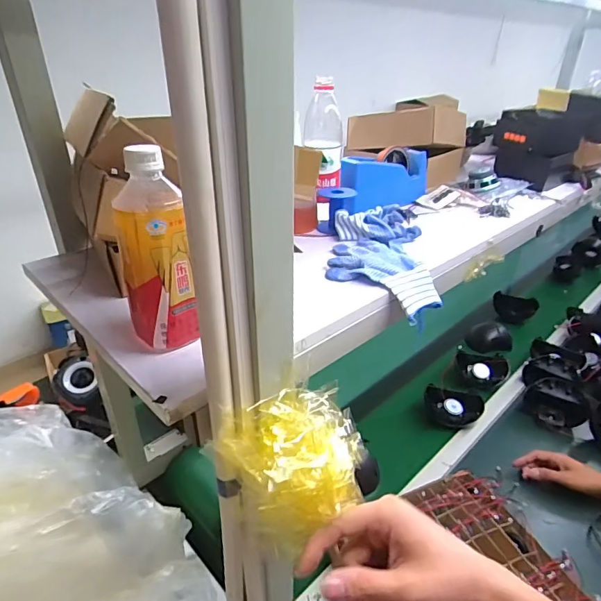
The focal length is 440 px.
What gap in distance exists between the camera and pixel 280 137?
27.7 cm

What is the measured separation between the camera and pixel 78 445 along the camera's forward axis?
81.6cm

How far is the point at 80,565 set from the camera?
64.9cm

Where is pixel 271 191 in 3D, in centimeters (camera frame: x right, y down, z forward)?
(-1.9, -7.2, 28.6)

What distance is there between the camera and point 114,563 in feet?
2.203

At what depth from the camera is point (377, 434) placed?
1.008m

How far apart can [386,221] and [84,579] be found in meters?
0.690

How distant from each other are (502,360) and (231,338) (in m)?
0.970

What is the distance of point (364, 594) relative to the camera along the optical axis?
27.4 centimetres

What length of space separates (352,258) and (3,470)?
0.668 meters

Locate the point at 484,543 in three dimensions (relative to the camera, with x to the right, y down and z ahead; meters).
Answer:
(0.304, 0.401, 0.719)

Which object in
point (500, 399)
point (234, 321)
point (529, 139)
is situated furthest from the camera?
point (500, 399)

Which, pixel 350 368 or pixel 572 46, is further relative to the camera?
pixel 572 46

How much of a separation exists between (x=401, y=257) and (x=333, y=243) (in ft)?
0.350

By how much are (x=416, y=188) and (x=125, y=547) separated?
81.1 centimetres

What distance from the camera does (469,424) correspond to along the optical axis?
992 millimetres

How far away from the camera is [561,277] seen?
5.469 feet

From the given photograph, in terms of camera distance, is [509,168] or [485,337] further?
[485,337]

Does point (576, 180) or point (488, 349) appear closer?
point (576, 180)

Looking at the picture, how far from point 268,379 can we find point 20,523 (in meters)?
0.576

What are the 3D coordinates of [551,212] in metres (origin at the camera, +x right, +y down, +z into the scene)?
(0.501, -0.175, 0.873)

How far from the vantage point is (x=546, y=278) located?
1707mm

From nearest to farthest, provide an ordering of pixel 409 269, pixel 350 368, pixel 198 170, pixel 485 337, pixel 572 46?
pixel 198 170
pixel 409 269
pixel 350 368
pixel 485 337
pixel 572 46
